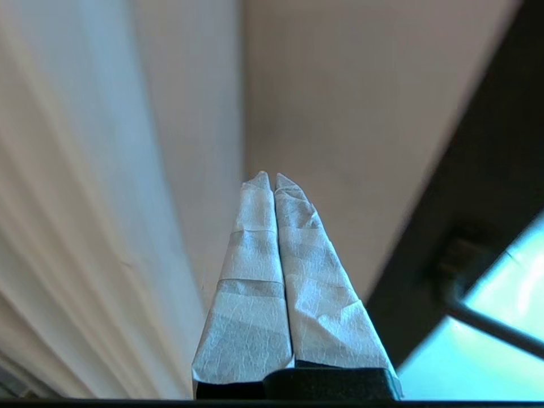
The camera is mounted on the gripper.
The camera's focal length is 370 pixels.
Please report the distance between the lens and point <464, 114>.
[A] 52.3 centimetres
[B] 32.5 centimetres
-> B
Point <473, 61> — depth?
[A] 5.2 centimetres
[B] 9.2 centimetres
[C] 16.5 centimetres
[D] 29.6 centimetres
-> D
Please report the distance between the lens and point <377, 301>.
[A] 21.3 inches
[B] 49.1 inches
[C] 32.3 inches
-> A
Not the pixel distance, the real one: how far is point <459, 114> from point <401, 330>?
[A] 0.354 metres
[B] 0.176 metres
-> A
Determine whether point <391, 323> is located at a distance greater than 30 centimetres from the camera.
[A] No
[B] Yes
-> B
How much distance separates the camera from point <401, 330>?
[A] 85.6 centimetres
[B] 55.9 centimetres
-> B
